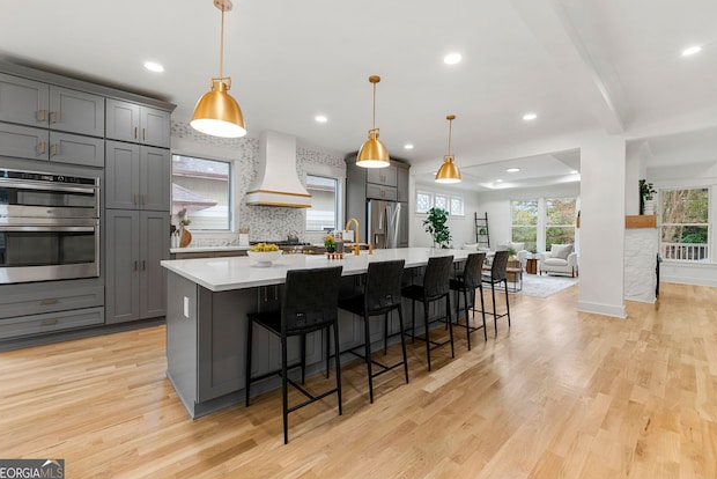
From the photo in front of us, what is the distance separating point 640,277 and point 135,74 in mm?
7494

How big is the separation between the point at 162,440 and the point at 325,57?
308 centimetres

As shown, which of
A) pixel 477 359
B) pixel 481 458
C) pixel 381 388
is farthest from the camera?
pixel 477 359

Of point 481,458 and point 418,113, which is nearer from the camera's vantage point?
point 481,458

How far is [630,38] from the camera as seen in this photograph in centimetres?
258

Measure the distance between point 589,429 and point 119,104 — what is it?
503cm

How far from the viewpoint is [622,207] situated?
14.3 feet

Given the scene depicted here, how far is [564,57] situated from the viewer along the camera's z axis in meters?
2.53

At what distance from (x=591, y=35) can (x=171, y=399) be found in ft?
13.5

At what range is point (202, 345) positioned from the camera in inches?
78.9

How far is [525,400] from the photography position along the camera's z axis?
225 cm

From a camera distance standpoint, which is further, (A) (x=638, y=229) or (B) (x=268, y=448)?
(A) (x=638, y=229)

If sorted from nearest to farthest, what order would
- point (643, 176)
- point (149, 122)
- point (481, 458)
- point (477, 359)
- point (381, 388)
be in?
point (481, 458), point (381, 388), point (477, 359), point (149, 122), point (643, 176)

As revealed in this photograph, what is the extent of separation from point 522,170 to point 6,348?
9149mm

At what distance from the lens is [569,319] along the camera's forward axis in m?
4.25

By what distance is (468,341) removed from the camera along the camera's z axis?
320 centimetres

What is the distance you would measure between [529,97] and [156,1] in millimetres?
3635

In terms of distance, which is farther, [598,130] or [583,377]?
[598,130]

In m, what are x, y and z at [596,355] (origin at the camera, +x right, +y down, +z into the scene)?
(2.25, 1.10, 3.04)

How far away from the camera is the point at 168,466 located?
5.27ft

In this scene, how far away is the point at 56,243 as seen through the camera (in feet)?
10.7

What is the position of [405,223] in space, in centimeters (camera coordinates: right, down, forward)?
(100, -33, 688)

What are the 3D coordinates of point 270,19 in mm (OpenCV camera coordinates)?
(-658, -1642, 2396)
